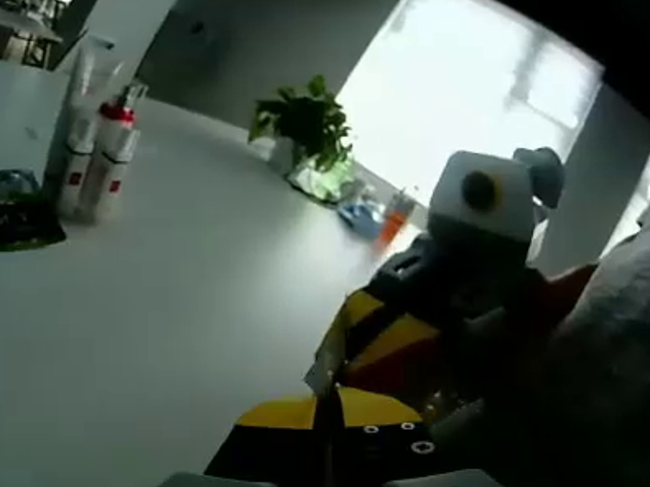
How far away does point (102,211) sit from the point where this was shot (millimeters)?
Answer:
339 mm.
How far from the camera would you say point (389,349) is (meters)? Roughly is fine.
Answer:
0.14 m.
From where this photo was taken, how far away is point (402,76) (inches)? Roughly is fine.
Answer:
96 in.
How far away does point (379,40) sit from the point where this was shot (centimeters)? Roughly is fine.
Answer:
244 cm.
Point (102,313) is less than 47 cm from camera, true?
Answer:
Yes.
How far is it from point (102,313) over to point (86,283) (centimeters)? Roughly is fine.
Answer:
4 cm.
